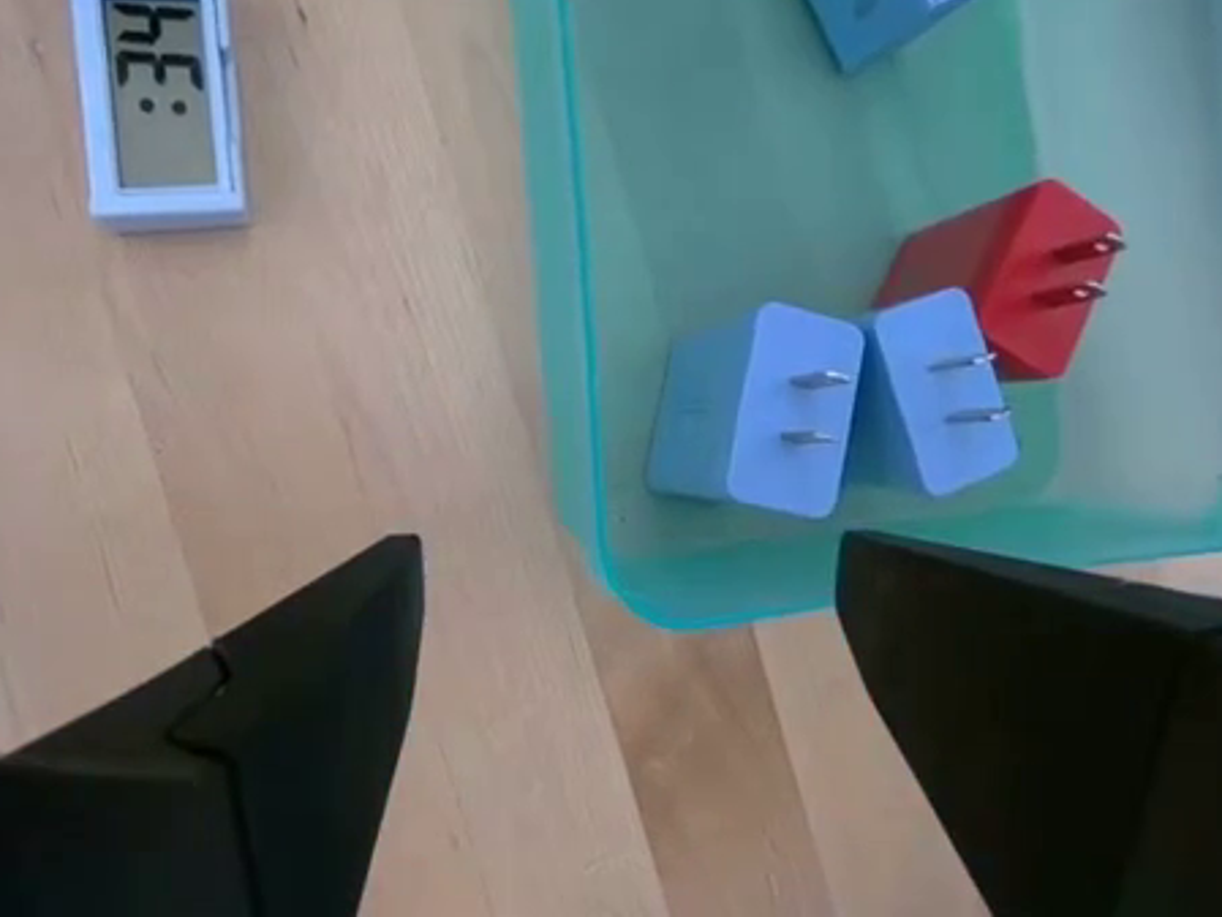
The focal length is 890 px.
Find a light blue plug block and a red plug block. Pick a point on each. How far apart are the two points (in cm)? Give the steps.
Light blue plug block: at (760, 395), depth ≈ 19.7 cm
Red plug block: at (1027, 251), depth ≈ 21.5 cm
Difference across the image ≈ 7.8 cm
Depth difference = 21.5 − 19.7 = 1.8 cm
Straight-line distance = √(difference across the image² + depth difference²) = √(7.8² + 1.8²) = 8.0 cm
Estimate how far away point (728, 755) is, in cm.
25.4
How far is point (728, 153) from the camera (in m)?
0.260
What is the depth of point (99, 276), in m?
0.219
